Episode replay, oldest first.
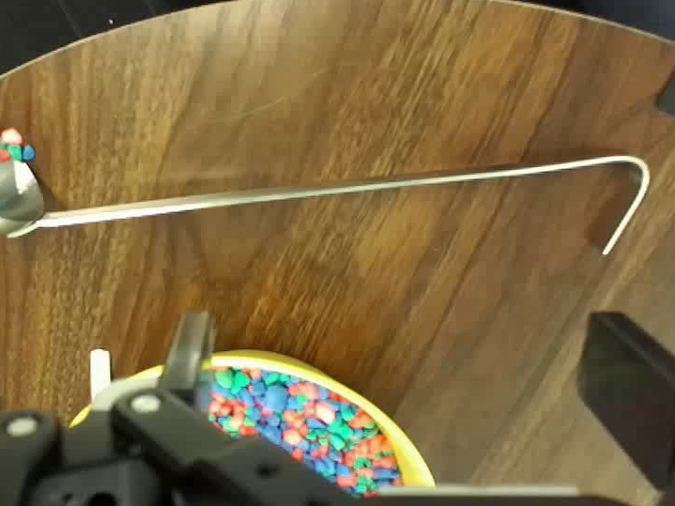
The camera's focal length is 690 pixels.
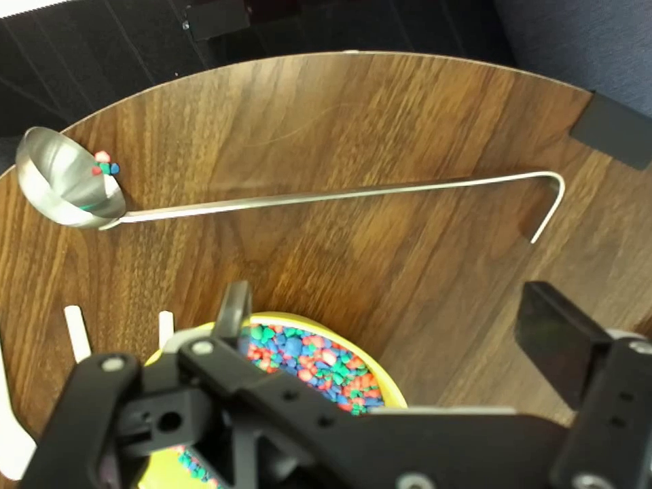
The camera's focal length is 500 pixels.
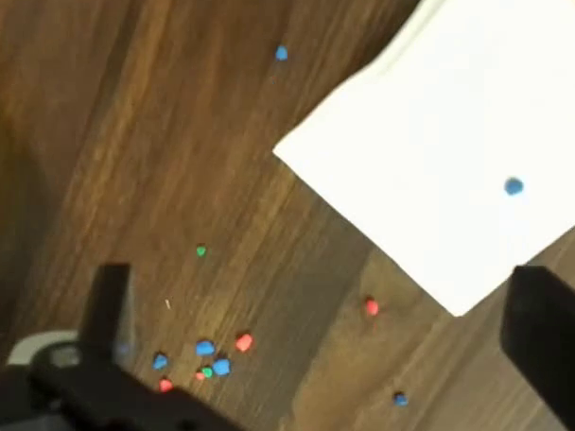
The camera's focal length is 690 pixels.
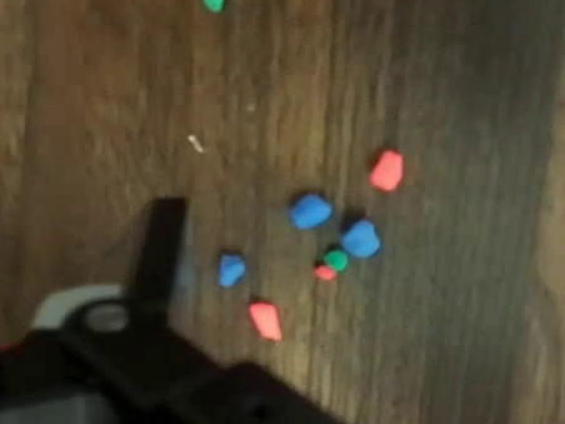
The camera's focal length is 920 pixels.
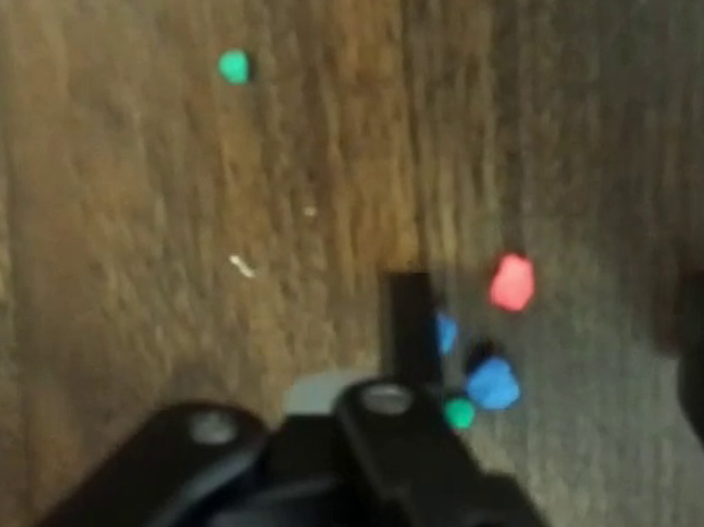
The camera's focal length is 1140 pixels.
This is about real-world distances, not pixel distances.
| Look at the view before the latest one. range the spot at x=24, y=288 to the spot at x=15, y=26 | 5.9 centimetres |
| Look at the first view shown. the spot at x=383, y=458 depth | 30.9 centimetres |
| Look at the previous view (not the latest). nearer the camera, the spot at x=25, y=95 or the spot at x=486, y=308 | the spot at x=25, y=95 |
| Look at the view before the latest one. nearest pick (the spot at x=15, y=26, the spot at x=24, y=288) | the spot at x=15, y=26 |
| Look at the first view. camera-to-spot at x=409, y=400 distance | 34.7 centimetres |
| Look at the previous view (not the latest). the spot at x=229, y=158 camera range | 19.1 centimetres |
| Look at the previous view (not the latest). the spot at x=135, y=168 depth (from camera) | 19.0 centimetres |
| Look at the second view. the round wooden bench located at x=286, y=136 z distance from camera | 29.8 centimetres |
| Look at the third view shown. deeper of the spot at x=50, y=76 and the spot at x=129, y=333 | the spot at x=50, y=76 |
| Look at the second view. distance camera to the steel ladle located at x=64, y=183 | 27.2 centimetres |
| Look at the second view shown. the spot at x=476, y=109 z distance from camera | 29.2 centimetres |
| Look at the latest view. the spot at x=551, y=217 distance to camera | 16.9 centimetres |
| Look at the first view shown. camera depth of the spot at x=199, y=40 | 29.0 centimetres |
